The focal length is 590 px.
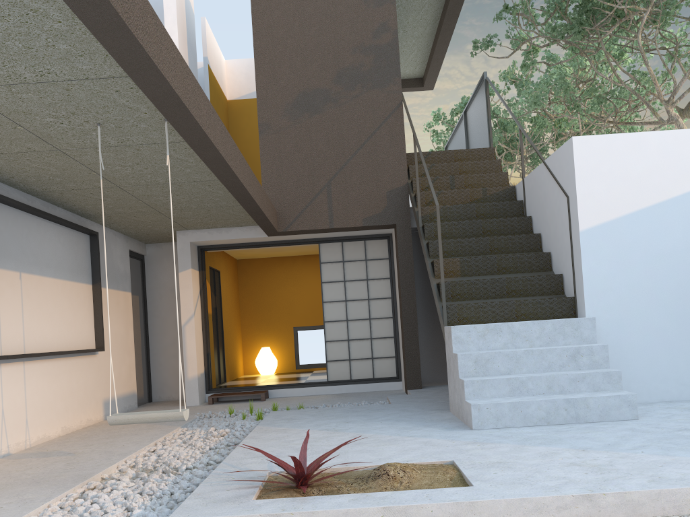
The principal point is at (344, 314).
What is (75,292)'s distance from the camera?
5.97 metres

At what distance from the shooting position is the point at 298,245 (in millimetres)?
8310

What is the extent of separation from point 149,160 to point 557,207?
3.53 metres

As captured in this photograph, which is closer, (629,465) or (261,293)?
(629,465)

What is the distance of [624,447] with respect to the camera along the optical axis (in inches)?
131

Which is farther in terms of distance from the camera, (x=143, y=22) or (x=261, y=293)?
(x=261, y=293)

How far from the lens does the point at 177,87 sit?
297 centimetres

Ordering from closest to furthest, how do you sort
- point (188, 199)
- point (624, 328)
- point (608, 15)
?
1. point (624, 328)
2. point (188, 199)
3. point (608, 15)

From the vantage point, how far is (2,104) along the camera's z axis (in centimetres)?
329

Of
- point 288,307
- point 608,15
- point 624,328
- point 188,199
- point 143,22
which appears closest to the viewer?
point 143,22

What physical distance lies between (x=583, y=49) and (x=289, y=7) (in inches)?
154

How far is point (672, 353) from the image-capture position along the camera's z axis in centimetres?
490

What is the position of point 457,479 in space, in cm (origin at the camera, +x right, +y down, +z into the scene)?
(56, 82, 294)

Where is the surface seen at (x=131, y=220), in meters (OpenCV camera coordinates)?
(-2.37, -1.05, 6.61)

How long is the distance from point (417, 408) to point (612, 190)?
2496 mm

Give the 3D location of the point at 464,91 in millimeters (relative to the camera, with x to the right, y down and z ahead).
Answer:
(3845, -7168, 19123)

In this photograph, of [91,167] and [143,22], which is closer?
[143,22]

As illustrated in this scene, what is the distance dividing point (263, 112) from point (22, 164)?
3.36 meters

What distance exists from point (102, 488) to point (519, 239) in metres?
4.31

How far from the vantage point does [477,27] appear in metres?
19.0

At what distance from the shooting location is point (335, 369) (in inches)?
308

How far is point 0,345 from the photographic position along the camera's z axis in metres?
4.63

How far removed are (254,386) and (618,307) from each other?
467cm
